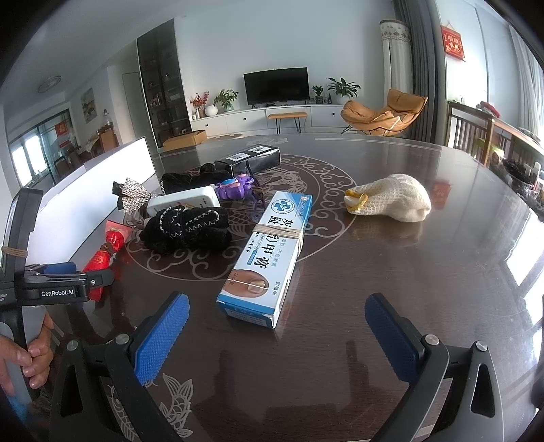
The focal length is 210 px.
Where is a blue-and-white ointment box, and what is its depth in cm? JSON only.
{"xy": [269, 255], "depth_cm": 16.2}
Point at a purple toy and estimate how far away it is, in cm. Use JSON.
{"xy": [235, 187], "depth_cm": 27.4}
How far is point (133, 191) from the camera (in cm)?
23.5
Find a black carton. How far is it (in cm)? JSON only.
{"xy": [265, 161], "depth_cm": 37.6}
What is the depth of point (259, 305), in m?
0.13
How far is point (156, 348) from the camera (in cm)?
6.7
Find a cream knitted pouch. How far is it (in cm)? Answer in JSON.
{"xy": [391, 199], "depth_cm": 20.9}
